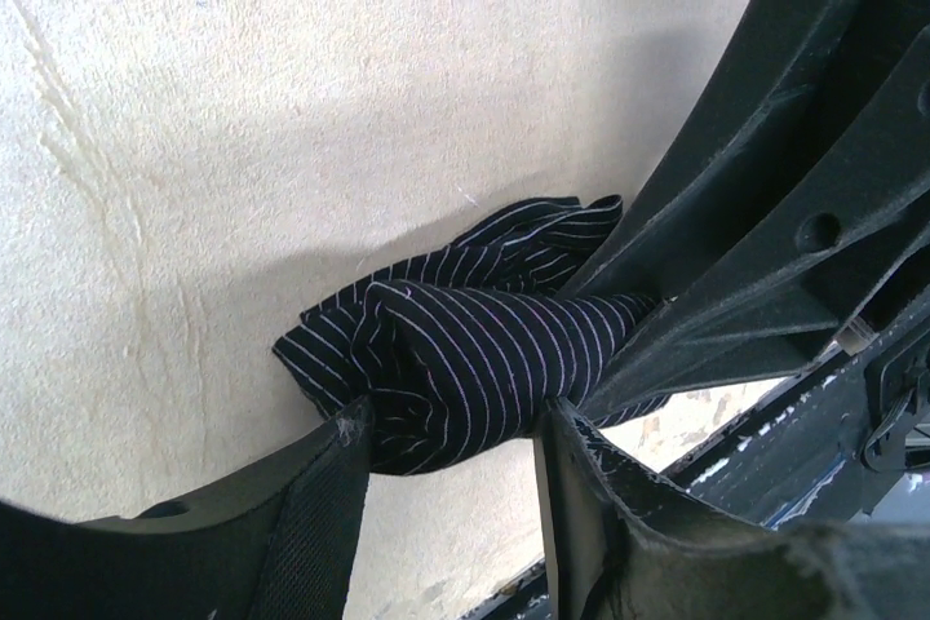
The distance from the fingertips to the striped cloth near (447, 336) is 2 cm.
